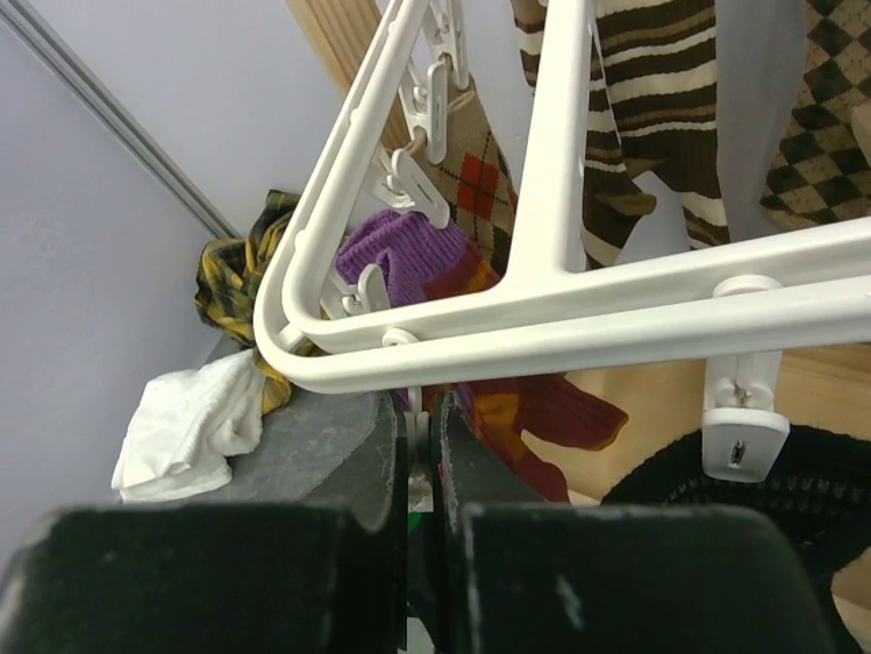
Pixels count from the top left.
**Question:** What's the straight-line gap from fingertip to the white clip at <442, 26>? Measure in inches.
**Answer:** 8.9

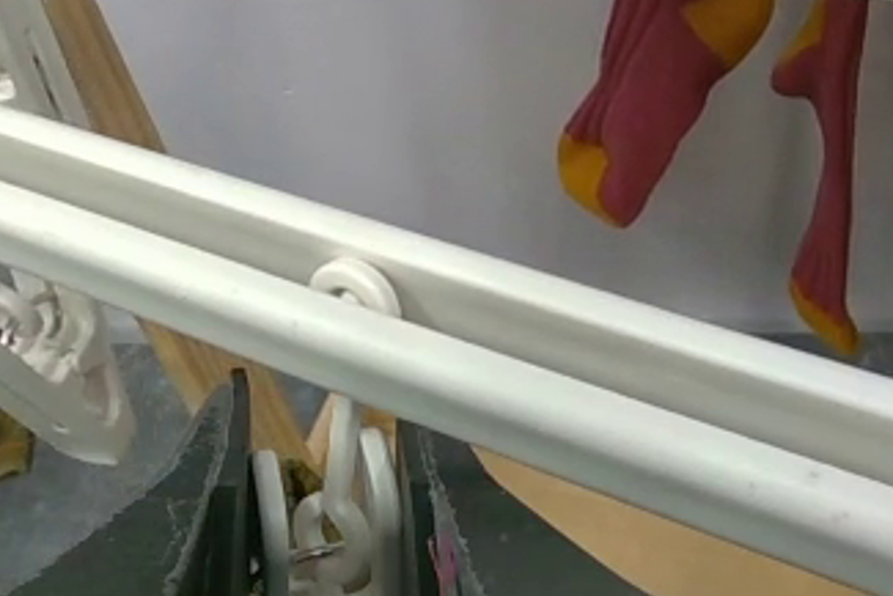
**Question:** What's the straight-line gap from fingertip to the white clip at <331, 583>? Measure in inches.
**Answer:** 1.0

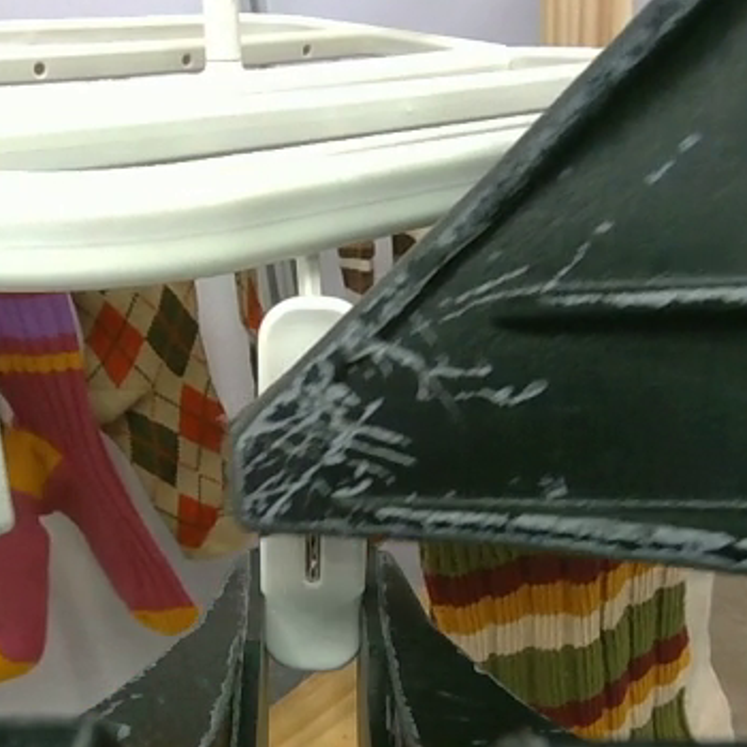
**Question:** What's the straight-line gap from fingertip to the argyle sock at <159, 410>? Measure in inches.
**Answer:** 16.0

